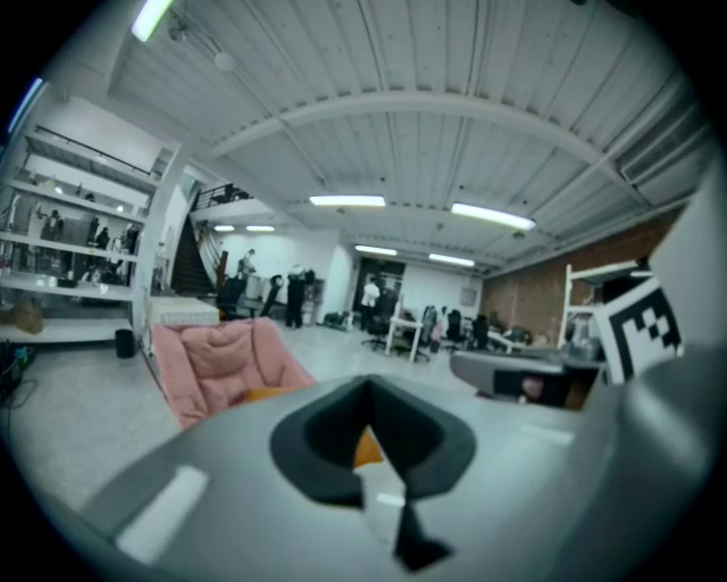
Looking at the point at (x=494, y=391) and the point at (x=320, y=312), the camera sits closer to the point at (x=494, y=391).
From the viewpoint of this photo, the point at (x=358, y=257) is 16.7 feet away.
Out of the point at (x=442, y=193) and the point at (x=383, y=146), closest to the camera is the point at (x=383, y=146).
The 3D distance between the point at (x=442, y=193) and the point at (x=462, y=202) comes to 1.7 feet.
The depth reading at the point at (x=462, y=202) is 6.3 feet.
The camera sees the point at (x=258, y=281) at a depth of 13.9 feet.
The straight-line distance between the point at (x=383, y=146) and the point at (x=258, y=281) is 14.2 feet.
